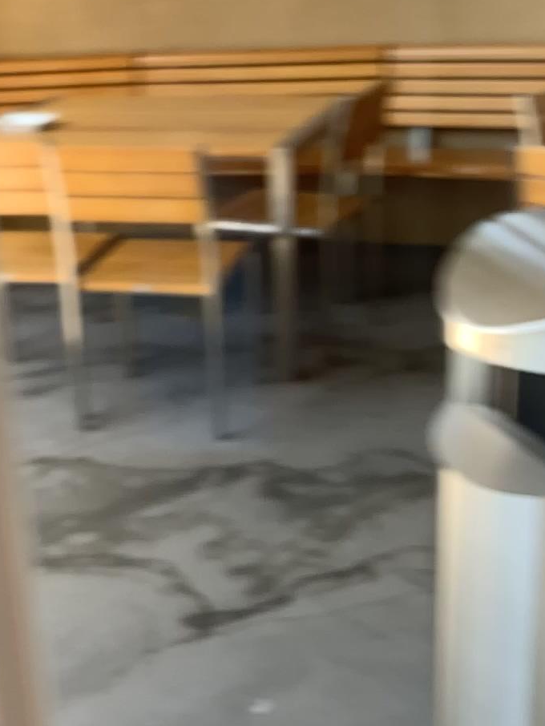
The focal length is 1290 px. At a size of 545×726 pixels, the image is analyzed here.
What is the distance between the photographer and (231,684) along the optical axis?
259 centimetres

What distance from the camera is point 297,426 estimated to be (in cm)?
376

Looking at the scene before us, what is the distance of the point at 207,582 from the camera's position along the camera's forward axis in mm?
2997

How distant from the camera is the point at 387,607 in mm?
2897

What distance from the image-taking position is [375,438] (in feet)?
12.3

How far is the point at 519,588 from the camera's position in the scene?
2.30 metres

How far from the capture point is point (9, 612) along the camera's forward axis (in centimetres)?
61
